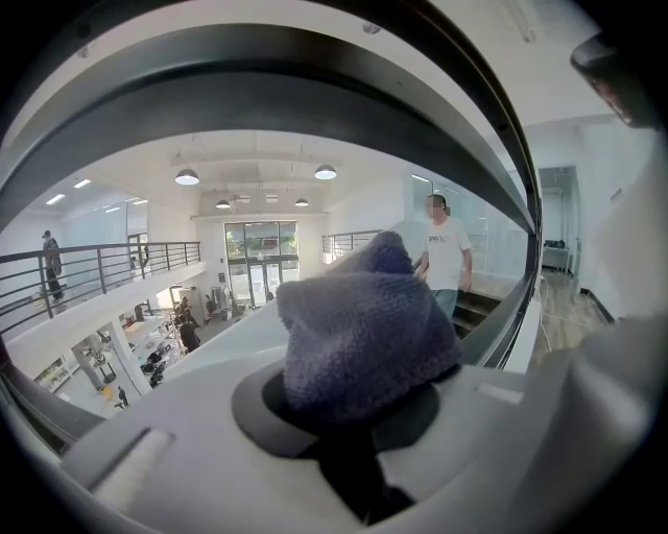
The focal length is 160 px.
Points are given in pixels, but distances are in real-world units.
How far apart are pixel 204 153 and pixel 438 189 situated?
17.048ft

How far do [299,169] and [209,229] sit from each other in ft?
11.60

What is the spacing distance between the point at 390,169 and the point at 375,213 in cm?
92.3

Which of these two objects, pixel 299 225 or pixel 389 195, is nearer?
pixel 389 195

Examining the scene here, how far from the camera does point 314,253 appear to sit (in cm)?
616.4

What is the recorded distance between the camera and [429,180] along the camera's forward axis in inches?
104.37

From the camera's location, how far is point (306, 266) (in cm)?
615.0

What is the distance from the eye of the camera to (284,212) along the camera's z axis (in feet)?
16.99

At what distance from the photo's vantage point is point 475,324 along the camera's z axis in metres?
1.17

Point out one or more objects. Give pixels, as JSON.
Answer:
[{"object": "blue-grey knitted cloth", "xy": [355, 318]}, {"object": "handrail", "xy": [262, 99]}]

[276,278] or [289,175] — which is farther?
[276,278]

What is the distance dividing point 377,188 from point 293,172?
256.7 centimetres

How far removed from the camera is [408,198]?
7.994 feet

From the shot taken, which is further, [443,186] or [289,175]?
[289,175]

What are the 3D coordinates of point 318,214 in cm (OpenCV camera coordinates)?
(-51.4, -194.8, 557.7)

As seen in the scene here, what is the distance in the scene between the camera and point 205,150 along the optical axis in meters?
2.34

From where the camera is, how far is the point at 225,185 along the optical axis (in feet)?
13.00

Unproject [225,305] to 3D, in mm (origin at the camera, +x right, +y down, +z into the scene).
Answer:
(-3836, 1361, 4937)
